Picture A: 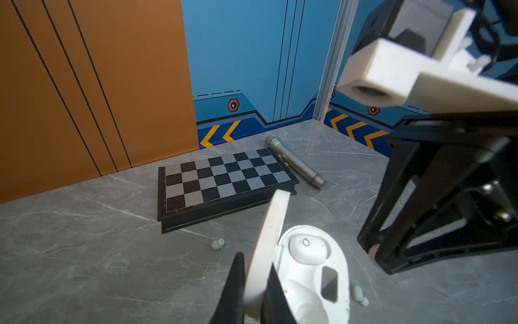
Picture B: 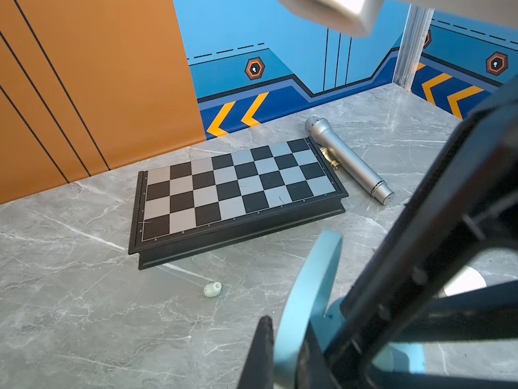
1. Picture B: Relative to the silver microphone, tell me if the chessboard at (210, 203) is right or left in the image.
left
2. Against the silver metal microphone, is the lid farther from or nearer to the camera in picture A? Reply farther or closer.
closer
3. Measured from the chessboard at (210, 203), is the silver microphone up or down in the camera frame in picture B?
up
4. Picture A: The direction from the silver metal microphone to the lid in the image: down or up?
down
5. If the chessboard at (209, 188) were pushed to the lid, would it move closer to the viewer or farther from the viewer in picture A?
closer
